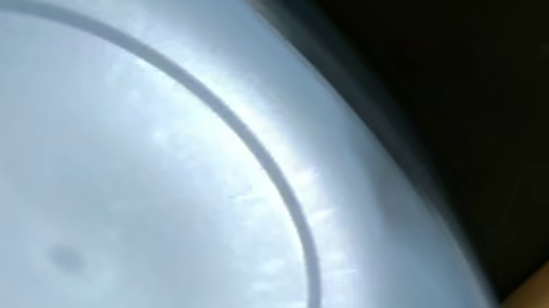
Say which is nearer to the lens: the point at (536,61) or the point at (258,245). Answer in a sentence.
The point at (536,61) sits closer.

Which one's nearer, the point at (103,155) or the point at (503,105)? Answer in a sentence.
That would be the point at (503,105).

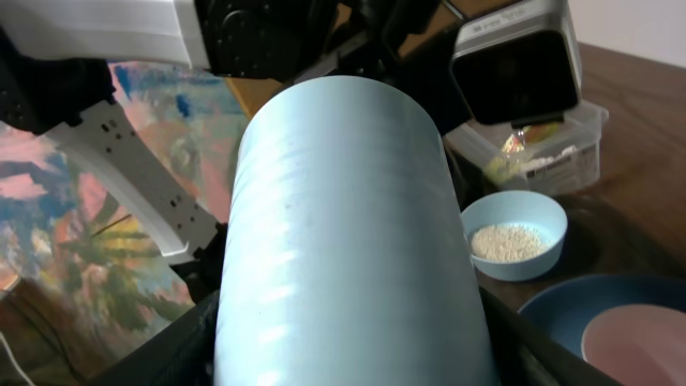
Say which is nearer to the lens: the point at (470,367) or the point at (129,224). Answer in a sentence.
The point at (470,367) sits closer.

Which one's nearer, the point at (657,280) or the point at (330,261)? Answer in a sentence.
That would be the point at (330,261).

